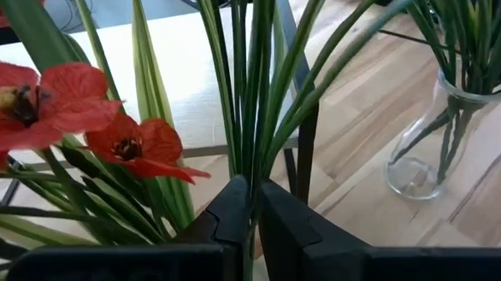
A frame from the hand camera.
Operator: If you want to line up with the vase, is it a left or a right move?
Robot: Right.
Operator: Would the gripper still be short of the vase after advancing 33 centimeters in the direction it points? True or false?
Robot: False.
